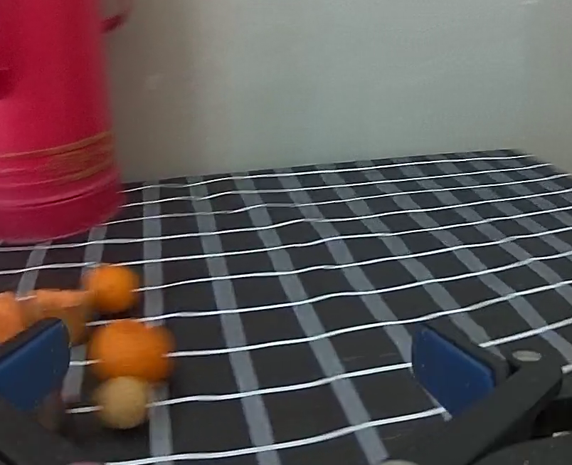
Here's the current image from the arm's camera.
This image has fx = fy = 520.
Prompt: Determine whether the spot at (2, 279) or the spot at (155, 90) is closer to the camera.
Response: The spot at (2, 279)

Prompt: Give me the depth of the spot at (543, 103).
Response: About 65.9 cm

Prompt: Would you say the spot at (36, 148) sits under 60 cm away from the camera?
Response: Yep

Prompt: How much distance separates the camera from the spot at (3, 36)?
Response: About 33.3 cm

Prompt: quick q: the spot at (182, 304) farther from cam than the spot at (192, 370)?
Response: Yep

